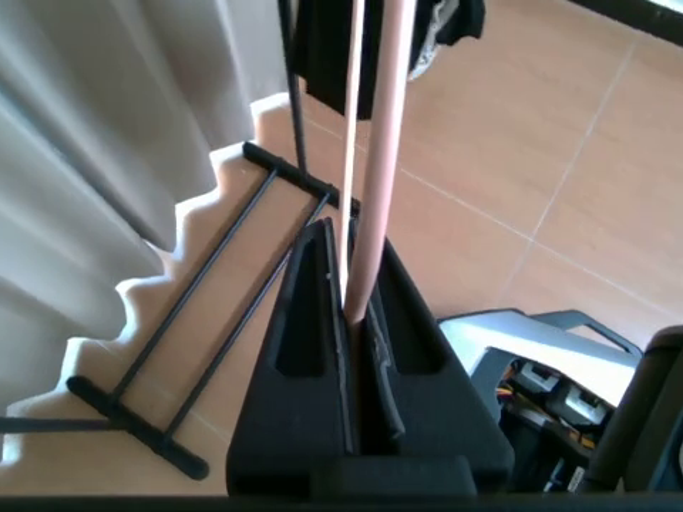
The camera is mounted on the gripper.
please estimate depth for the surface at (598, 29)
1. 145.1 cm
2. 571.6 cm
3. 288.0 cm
1. 145.1 cm
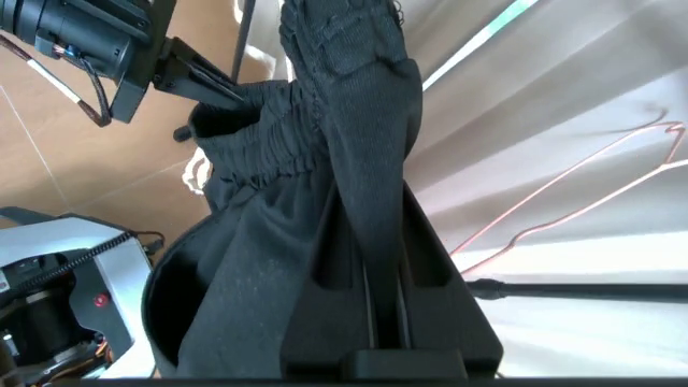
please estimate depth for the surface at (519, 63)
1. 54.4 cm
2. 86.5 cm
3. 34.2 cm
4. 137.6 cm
1. 54.4 cm
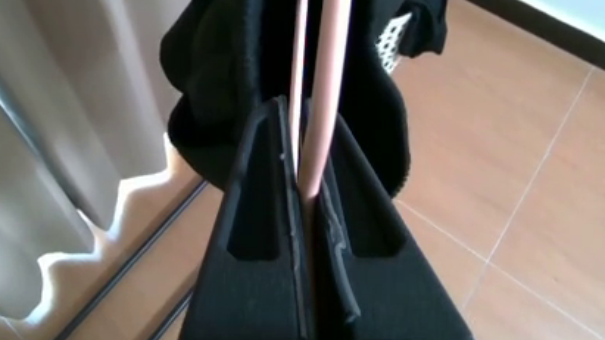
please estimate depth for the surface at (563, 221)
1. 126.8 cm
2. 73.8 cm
1. 126.8 cm
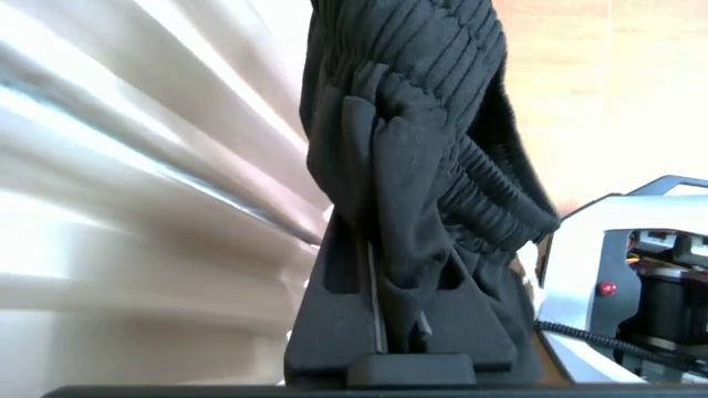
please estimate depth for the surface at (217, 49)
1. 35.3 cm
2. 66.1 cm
2. 66.1 cm
